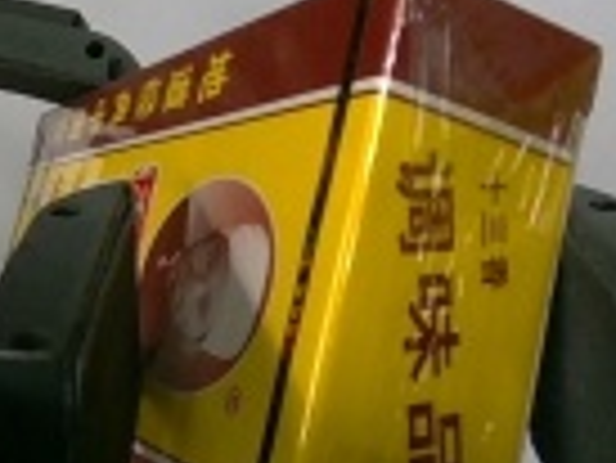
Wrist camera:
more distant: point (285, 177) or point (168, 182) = Point (168, 182)
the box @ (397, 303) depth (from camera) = 8.9 cm
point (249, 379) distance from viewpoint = 10.0 cm
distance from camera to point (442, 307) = 8.7 cm
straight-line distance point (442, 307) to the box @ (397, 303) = 0.5 cm
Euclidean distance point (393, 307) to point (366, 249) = 1.4 cm
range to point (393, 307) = 9.1 cm
